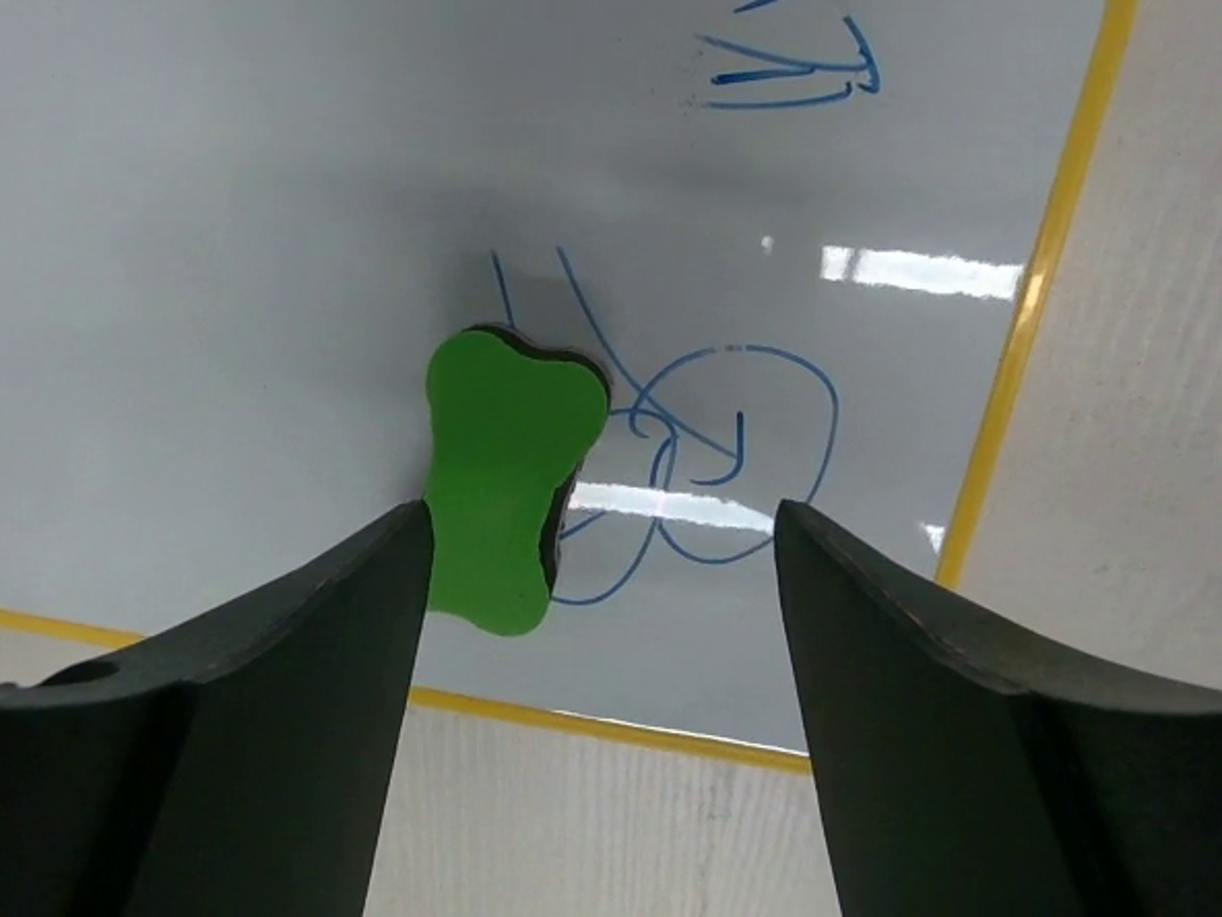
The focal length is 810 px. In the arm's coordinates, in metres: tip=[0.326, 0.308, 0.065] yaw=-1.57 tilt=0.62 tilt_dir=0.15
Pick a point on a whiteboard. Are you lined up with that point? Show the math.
Whiteboard: pixel (744, 164)
Where the gripper would land if lowered straight down: (625, 445)
Offset right in the picture ≈ 0.027 m
Offset up in the picture ≈ 0.066 m
Picture right, in the arm's axes = (cos(yaw), sin(yaw)) = (cos(-1.57), sin(-1.57)) = (0.001, -1.000)
Picture up, in the arm's axes = (-sin(yaw), cos(yaw)) = (1.000, 0.001)
Move = offset right * picture right + offset up * picture up = 0.027 * (0.001, -1.000) + 0.066 * (1.000, 0.001) = (0.066, -0.027) m
New position = tip + move = (0.326, 0.308) + (0.066, -0.027) = (0.392, 0.281) m
Length of the move = sqrt(0.066^2 + (-0.027)^2) = 0.071 m
Lined up (within 0.02 m)? 0.071 >= 0.02, so no
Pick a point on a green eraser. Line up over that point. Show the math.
Green eraser: pixel (519, 409)
Where the gripper would land if lowered straight down: (625, 445)
Offset right in the picture ≈ -0.022 m
Offset up in the picture ≈ 0.013 m
Picture right, in the arm's axes = (cos(yaw), sin(yaw)) = (cos(-1.57), sin(-1.57)) = (0.001, -1.000)
Picture up, in the arm's axes = (-sin(yaw), cos(yaw)) = (1.000, 0.001)
Move = offset right * picture right + offset up * picture up = -0.022 * (0.001, -1.000) + 0.013 * (1.000, 0.001) = (0.013, 0.022) m
New position = tip + move = (0.326, 0.308) + (0.013, 0.022) = (0.339, 0.330) m
Length of the move = sqrt(0.013^2 + 0.022^2) = 0.026 m
Already lined up (within 0.02 m)? 0.026 >= 0.02, so no
